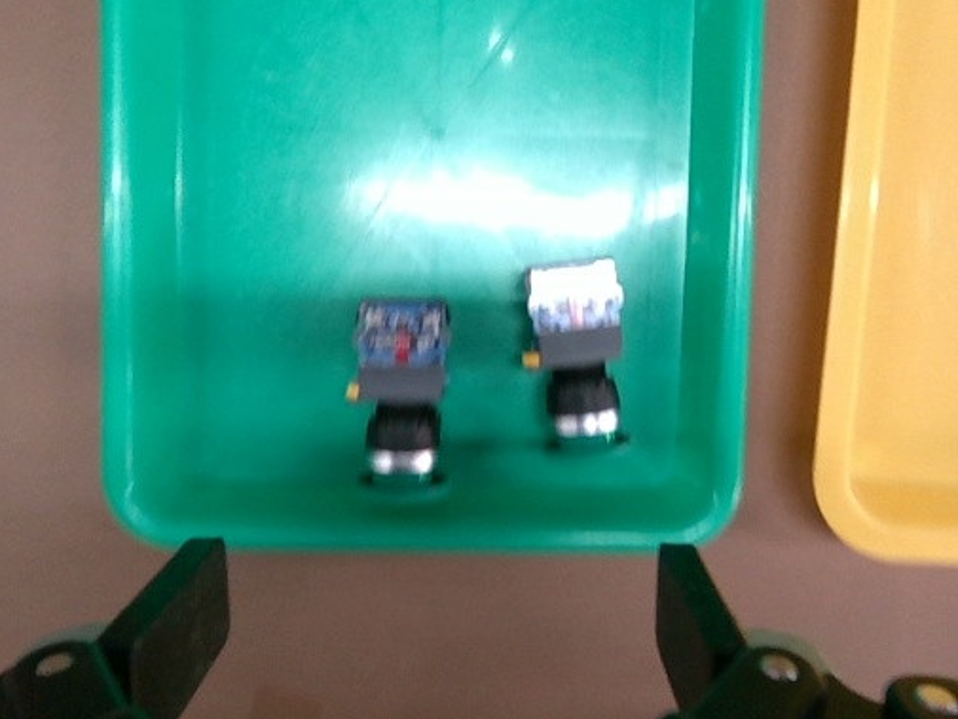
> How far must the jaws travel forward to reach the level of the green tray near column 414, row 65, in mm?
About 153 mm, forward only.
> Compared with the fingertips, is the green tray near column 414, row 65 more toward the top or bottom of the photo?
The green tray near column 414, row 65 is closer to the top edge than the fingertips.
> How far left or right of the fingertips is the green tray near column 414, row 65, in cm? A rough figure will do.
Approximately 2 cm left.
